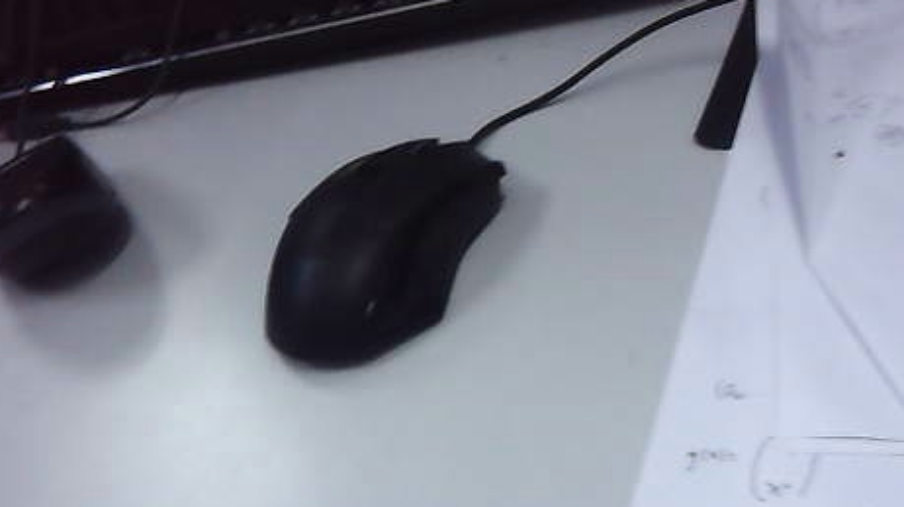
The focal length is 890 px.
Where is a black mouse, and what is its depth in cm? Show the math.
Position in the image: (372, 245)
Endpoints: (297, 206), (451, 288)
Apparent span = sqrt((451 - 297)^2 + (288 - 206)^2) = 174 px
Real span: about 6.2 cm
Depth = focal length * real span / apparent span = 890 * 6.2 / 174 = 31.7 cm
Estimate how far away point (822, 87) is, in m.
0.376
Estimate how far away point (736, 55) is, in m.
0.410
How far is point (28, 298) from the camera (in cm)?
36.4
